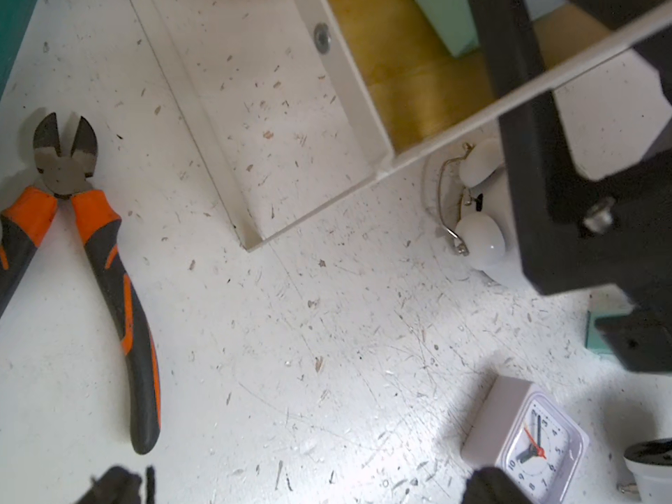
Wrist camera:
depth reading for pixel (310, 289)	277 millimetres
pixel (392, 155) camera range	118 millimetres
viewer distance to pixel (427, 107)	123 millimetres
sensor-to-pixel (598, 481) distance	360 millimetres
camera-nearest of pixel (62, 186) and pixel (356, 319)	pixel (62, 186)
